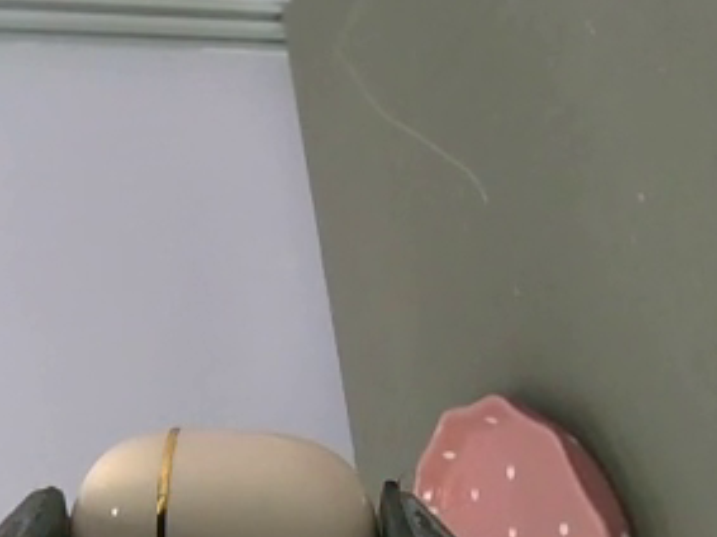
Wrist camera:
Query: Pixel column 59, row 11 is less than 50cm from camera, true?
Result: no
Query: Pixel column 214, row 241 is less than 120cm from camera, true?
Result: yes
Query: Pixel column 176, row 322 is less than 36cm from camera, true?
Result: no
Query: Pixel column 125, row 6 is less than 40cm from camera, true?
Result: no
Query: Pixel column 687, row 482 is less than 20cm from camera, true?
Result: no
Query: Pixel column 697, row 348 is less than 31cm from camera, true?
Result: no
